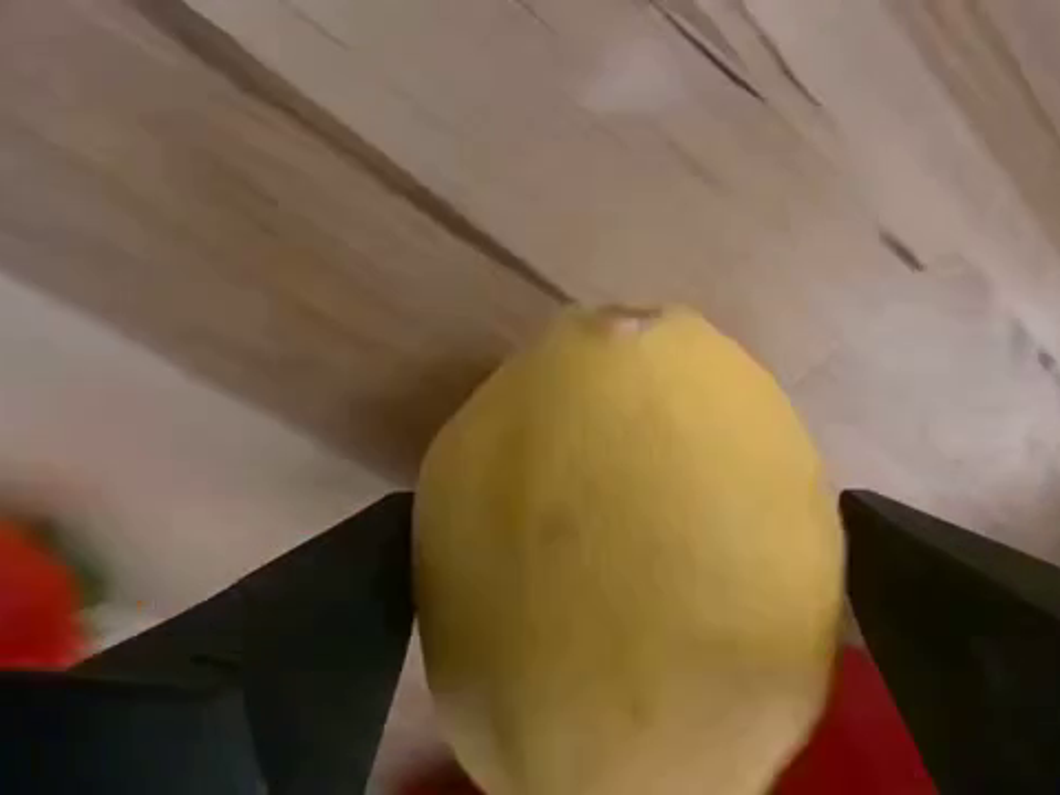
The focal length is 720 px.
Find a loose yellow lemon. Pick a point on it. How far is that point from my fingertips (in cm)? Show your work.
Where the fingertips would meet: at (646, 523), depth: about 10.9 cm
Loose yellow lemon: at (626, 550), depth: about 7.8 cm
Forward = object depth - fingertip depth = 7.8 - 10.9 = -3.1 cm
Right of the fingertips: about -0.5 cm
Down from the fingertips: about -0.2 cm
Total distance = sqrt(forward^2 + right^2 + down^2) = sqrt((-3.1)^2 + (-0.5)^2 + (-0.2)^2) = 3.1 cm
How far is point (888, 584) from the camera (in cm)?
9.2
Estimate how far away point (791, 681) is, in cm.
8.4
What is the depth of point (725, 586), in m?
0.079
